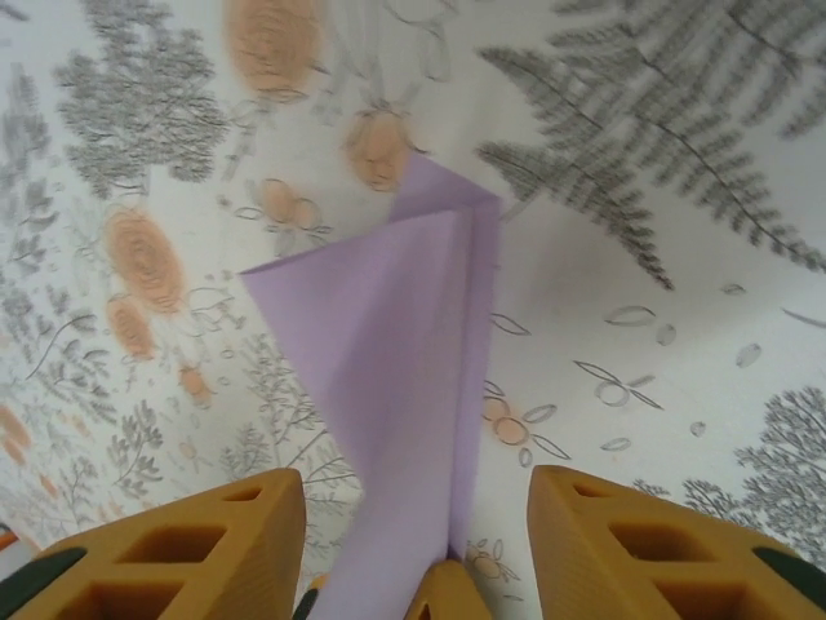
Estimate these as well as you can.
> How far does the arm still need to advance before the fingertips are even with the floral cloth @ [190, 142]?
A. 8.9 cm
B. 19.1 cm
A. 8.9 cm
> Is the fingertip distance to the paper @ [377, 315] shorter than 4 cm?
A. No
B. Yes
A. No
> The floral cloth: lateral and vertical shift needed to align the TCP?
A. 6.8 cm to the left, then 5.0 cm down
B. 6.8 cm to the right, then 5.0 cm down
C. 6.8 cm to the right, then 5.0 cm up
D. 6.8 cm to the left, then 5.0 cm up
D. 6.8 cm to the left, then 5.0 cm up
